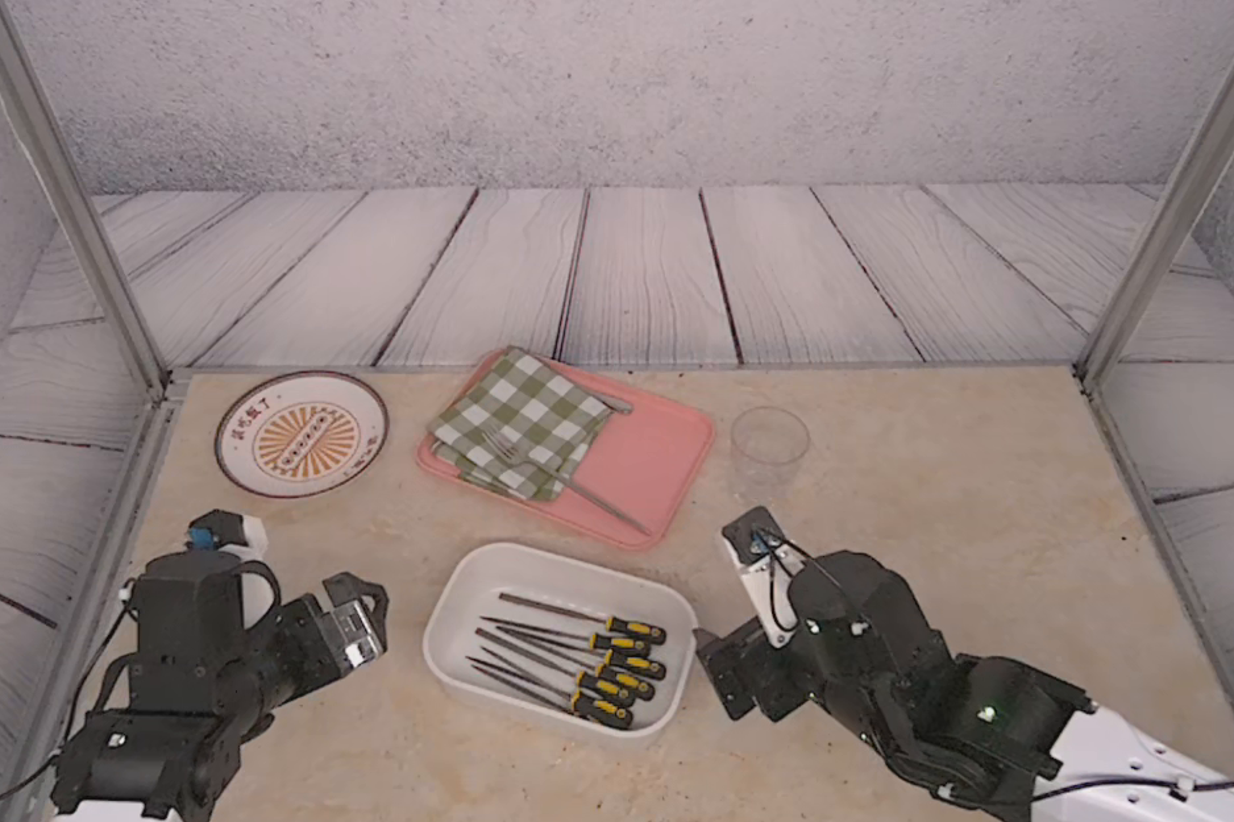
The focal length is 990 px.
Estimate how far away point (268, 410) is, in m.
1.196
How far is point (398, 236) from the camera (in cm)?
112.7
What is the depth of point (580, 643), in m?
0.986
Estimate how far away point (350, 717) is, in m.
0.943
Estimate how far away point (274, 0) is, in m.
0.925
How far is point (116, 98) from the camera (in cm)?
99.6
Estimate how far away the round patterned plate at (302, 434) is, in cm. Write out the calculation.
Physical span ≈ 20.2 cm
Opposite edges: (216, 434), (389, 434)
Span in pixels = 389 - 216 = 173 px
Distance = focal length × physical span / span in pixels = 990 × 20.2 / 173 = 115.6 cm
